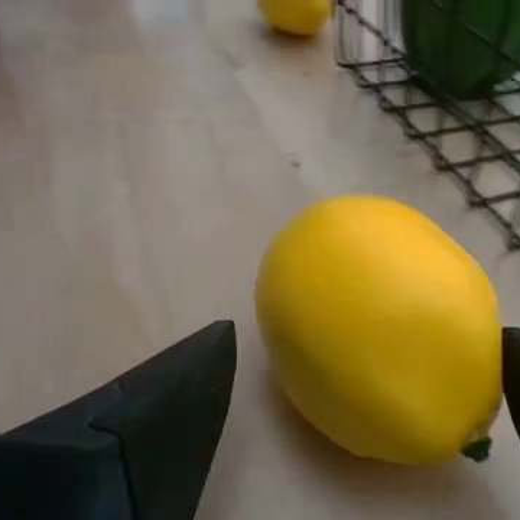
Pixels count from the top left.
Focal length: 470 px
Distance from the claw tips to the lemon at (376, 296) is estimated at 0.7 inches.
